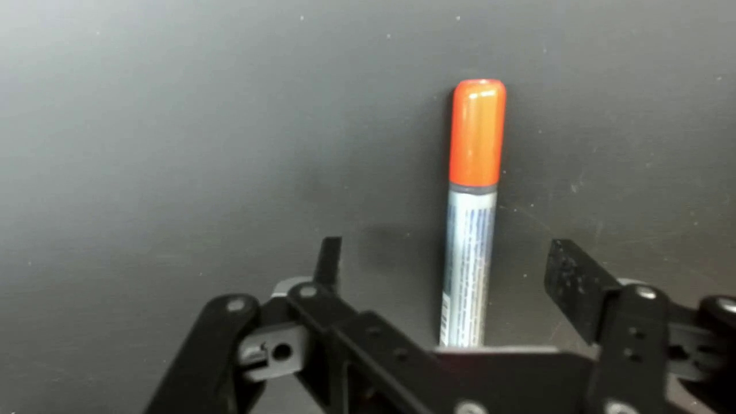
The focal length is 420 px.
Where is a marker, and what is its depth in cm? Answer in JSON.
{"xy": [472, 230], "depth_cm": 16.2}
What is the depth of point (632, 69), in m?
0.155
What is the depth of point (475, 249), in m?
0.165
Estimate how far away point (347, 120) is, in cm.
16.1
